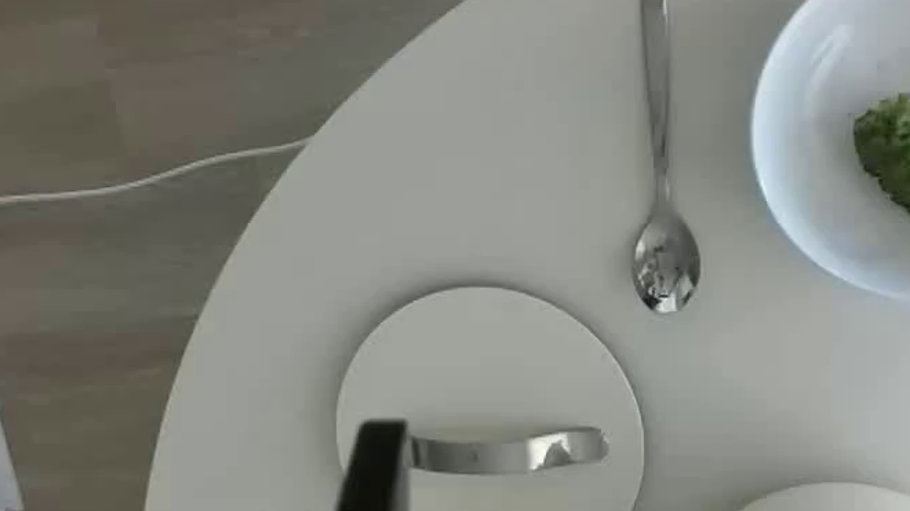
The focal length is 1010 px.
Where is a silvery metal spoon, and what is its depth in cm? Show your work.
Position in the image: (658, 110)
Opposite edges: (666, 4), (666, 313)
Apparent span = 313 - 4 = 309 px
Actual span ≈ 17.4 cm
Depth = focal length × actual span / apparent span = 1010 × 17.4 / 309 = 56.9 cm
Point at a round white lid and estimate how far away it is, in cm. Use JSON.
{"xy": [480, 358], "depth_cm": 63.4}
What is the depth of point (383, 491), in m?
0.132
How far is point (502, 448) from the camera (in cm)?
63.9
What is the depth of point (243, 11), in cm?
142.5
